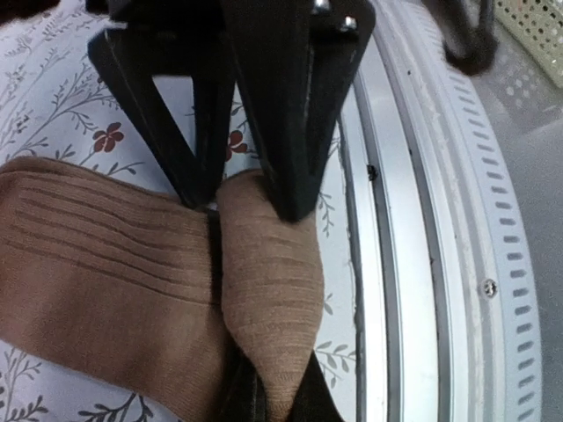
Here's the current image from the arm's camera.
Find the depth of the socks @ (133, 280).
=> 0.107 m
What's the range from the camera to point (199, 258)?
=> 0.112 m
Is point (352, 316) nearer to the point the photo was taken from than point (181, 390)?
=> No
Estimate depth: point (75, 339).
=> 0.093 m
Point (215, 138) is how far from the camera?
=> 0.119 m
